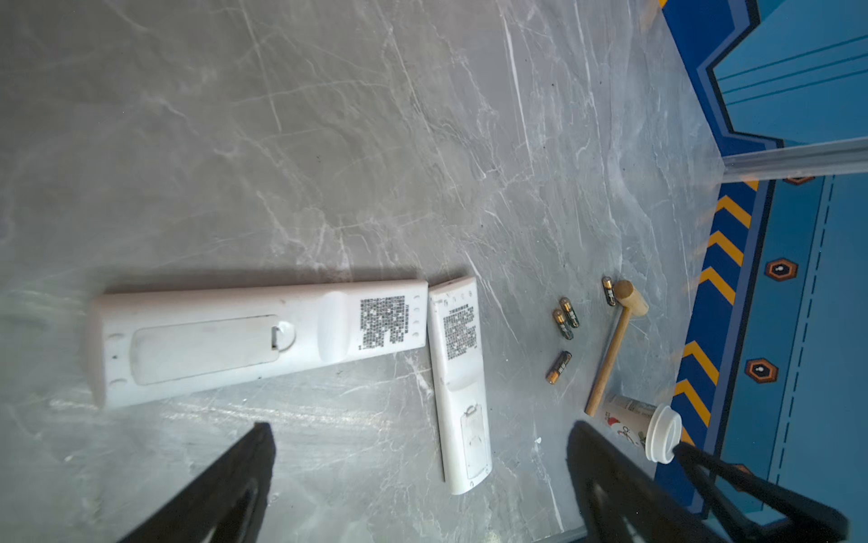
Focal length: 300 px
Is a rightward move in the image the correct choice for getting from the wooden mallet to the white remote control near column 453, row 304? no
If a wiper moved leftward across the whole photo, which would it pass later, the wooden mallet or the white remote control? the white remote control
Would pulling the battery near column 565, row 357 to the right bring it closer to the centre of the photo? no
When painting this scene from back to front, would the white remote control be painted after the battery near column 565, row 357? yes
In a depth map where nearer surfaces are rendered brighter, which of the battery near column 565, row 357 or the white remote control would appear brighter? the white remote control
